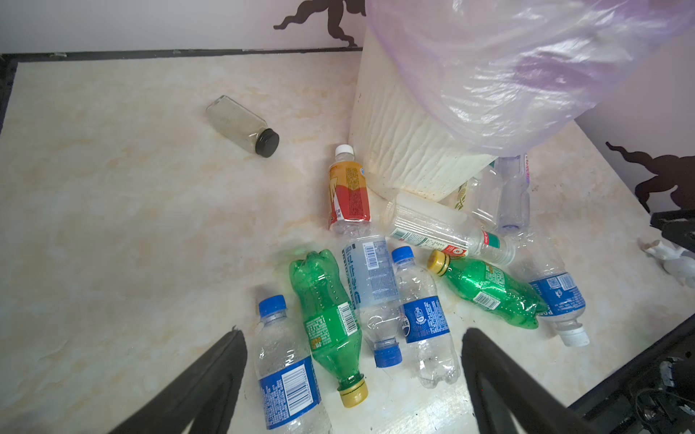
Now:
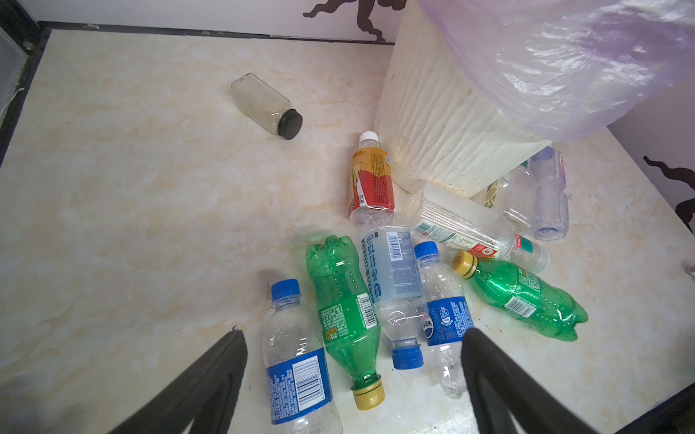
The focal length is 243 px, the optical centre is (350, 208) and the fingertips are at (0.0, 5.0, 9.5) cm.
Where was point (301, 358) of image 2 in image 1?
[289, 368]
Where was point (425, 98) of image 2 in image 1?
[389, 119]
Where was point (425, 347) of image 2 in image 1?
[404, 344]
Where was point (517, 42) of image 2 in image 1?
[455, 82]
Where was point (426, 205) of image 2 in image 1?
[399, 215]
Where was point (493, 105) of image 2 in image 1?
[445, 130]
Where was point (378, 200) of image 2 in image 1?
[354, 213]
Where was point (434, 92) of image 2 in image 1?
[396, 114]
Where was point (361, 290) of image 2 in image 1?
[341, 300]
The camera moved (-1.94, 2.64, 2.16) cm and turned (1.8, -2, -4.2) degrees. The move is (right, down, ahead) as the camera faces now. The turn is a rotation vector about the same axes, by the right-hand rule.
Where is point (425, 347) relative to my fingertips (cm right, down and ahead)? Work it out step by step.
In image 1: (404, 344)
Lens distortion: small
Without the rotation = (404, 344) rotated by (-1.8, 2, 4.2) degrees = (403, 359)
Parallax in x = 403 - 425 = -22 px
Pixels from centre = 403 - 350 = 53 px
Depth = (focal length * move right - pixels from centre * move ahead) / parallax = (243 * (-1.94) - 53 * 2.16) / (-22) = (-471.42 - 114.48) / (-22) = -585.9 / (-22) = 26.6 cm
Right of the camera: about 8.2 cm
Down from the camera: about 14.2 cm
Offset = (right, down, depth) - fingertips = (8.2, 14.2, 26.6) - (0.0, 5.0, 9.5) = (8.2, 9.2, 17.1) cm
Between the fingers? no
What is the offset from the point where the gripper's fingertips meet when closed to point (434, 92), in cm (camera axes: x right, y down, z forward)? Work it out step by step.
In image 1: (396, 114)
Lens distortion: small
Without the rotation = (396, 114) rotated by (-1.8, 2, 4.2) degrees = (411, 126)
Parallax in y = 126 - 92 = 34 px
Pixels from centre = 126 - 208 = -82 px
Depth = (focal length * move down - pixels from centre * move ahead) / parallax = (243 * 2.64 - (-82) * 2.16) / 34 = (641.52 - (-177.12)) / 34 = 818.64 / 34 = 24.1 cm
Right of the camera: about 8.3 cm
Down from the camera: about -10.8 cm
Offset = (right, down, depth) - fingertips = (8.3, -10.8, 24.1) - (0.0, 5.0, 9.5) = (8.3, -15.8, 14.6) cm
Between the fingers? no
